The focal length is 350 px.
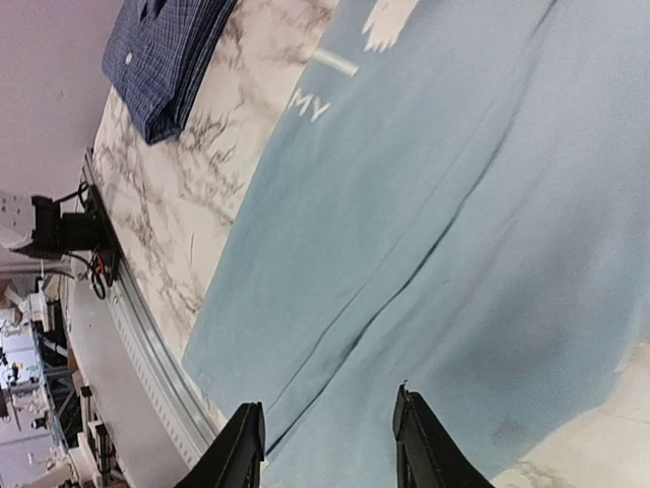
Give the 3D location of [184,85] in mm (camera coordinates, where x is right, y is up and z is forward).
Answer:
(-121, 142, 283)

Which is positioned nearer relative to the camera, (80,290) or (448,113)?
(448,113)

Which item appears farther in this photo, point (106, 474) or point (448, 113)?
point (106, 474)

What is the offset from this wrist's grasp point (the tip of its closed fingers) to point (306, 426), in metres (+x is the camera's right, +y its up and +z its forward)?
(-0.008, -0.070, 0.117)

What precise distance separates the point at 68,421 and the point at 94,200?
2.997 m

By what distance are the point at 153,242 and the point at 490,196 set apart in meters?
0.329

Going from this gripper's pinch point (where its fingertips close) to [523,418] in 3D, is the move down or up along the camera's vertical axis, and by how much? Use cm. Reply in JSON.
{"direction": "down", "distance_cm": 2.7}

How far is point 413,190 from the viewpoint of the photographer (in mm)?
164

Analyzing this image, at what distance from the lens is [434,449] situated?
0.211 feet

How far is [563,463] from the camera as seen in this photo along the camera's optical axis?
0.112 m

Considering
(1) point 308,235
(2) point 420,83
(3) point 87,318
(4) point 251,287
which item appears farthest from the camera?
(3) point 87,318

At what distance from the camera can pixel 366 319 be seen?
182mm

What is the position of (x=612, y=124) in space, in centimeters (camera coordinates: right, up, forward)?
(12.1, 4.8, 10.2)

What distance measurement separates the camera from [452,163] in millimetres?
151

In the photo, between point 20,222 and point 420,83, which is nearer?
point 420,83

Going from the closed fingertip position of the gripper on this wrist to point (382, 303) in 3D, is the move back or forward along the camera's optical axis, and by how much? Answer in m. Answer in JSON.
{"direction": "forward", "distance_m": 0.081}

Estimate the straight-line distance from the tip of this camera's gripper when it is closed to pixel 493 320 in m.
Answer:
0.089

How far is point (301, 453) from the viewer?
213 mm

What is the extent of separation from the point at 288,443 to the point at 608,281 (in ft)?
0.721

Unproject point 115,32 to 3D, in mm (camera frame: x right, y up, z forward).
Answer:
(-309, 321, 409)

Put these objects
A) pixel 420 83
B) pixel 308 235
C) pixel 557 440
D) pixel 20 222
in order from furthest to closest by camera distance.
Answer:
pixel 20 222 → pixel 308 235 → pixel 420 83 → pixel 557 440

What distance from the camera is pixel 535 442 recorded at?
12.0 cm

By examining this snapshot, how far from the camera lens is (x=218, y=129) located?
26.8 cm

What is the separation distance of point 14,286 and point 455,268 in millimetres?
1514

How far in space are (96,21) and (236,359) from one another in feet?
1.909

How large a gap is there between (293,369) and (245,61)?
230mm

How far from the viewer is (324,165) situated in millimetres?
199
